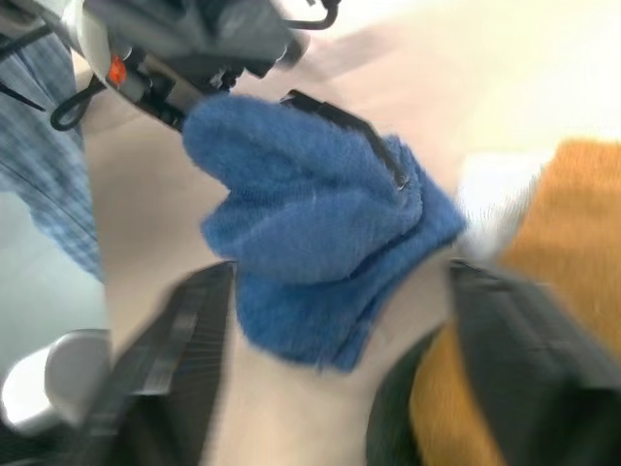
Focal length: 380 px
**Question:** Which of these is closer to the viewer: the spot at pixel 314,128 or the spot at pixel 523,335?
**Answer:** spot at pixel 523,335

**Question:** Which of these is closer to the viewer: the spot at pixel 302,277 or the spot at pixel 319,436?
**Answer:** spot at pixel 302,277

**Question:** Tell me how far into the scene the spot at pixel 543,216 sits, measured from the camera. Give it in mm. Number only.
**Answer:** 131

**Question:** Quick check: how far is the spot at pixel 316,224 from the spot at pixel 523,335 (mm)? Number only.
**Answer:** 65

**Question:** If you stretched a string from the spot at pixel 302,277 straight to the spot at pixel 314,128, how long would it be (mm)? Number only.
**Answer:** 46

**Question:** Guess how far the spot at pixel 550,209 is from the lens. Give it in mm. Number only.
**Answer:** 131

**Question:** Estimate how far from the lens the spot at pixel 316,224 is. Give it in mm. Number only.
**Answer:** 117

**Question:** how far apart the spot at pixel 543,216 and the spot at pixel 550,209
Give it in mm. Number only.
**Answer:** 4

